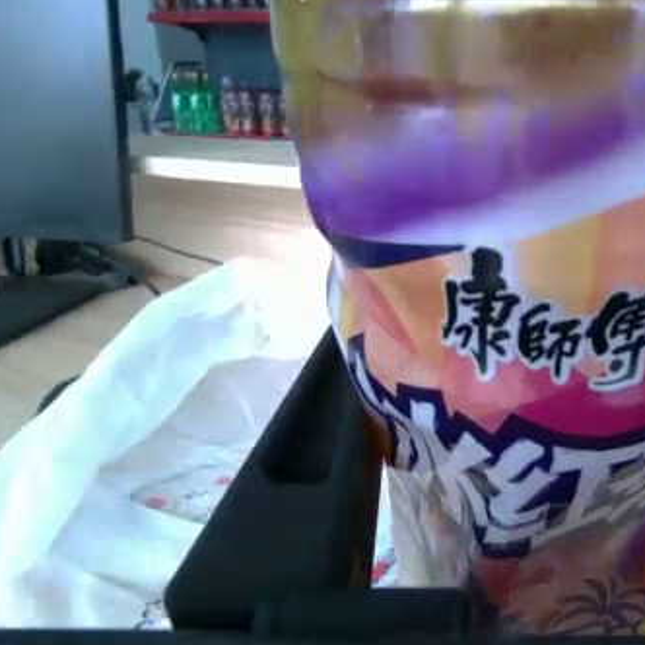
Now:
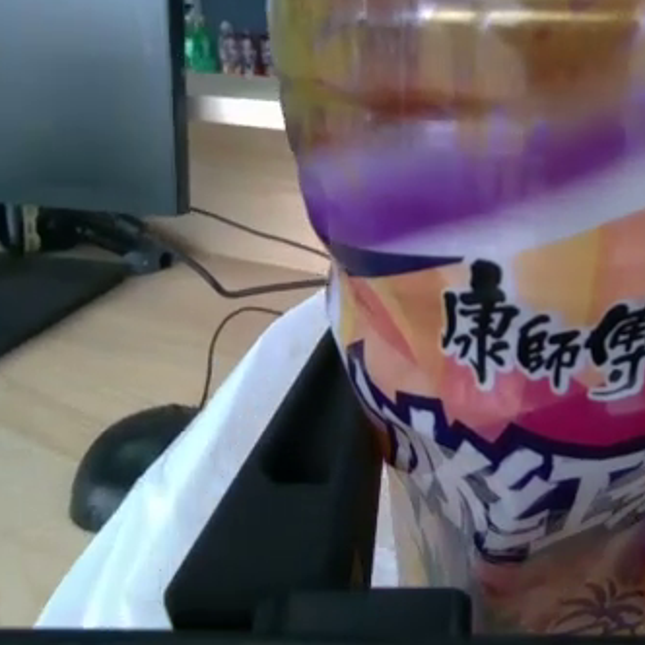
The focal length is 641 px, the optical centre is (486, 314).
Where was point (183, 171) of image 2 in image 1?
[124, 210]
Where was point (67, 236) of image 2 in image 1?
[58, 263]
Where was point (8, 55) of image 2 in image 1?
[6, 132]
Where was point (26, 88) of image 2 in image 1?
[17, 155]
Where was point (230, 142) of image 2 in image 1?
[177, 187]
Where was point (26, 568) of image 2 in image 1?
out of view
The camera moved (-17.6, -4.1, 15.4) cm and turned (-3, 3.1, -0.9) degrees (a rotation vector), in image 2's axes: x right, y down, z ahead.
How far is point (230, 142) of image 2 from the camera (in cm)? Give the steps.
Match in image 1: (177, 187)
Lens distortion: small
Without the rotation = (177, 187) rotated by (3, -3.1, 0.9) degrees = (131, 142)
Shift in x = 131 - 230 = -99 px
Pixels from centre = 131 - 486 = -355 px
Depth = (focal length · move right - pixels from centre · move ahead) / shift = (641 · (-17.6) - (-355) · 15.4) / (-99) = (-11281.6 - (-5467)) / (-99) = -5814.6 / (-99) = 58.7 cm
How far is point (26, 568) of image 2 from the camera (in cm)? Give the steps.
Match in image 1: out of view, so can't triangulate
Depth ≈ 30.4 cm
